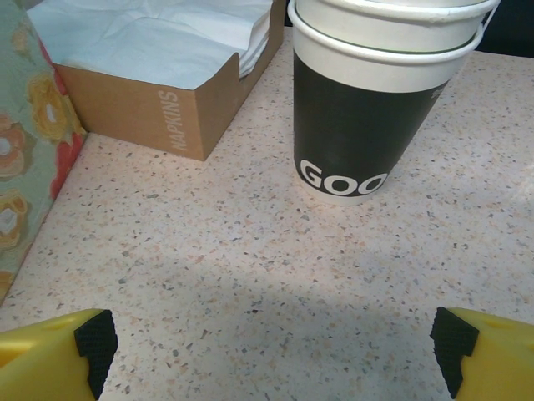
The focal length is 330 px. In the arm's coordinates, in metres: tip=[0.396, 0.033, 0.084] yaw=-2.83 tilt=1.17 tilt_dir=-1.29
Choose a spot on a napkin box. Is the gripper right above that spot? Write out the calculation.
Napkin box: pixel (158, 109)
Where the gripper would land: (262, 384)
Offset right in the image: about -0.072 m
Offset up in the image: about 0.151 m
Image right, in the arm's axes = (cos(yaw), sin(yaw)) = (cos(-2.83), sin(-2.83)) = (-0.952, -0.307)
Image up, in the arm's axes = (-sin(yaw), cos(yaw)) = (0.307, -0.952)
Move = offset right * image right + offset up * image up = -0.072 * (-0.952, -0.307) + 0.151 * (0.307, -0.952) = (0.115, -0.122) m
Goal = tip + move = (0.396, 0.033) + (0.115, -0.122) = (0.511, -0.089) m
Distance to move = sqrt(0.115^2 + (-0.122)^2) = 0.168 m
Lined up (within 0.02 m)? 0.168 >= 0.02, so no
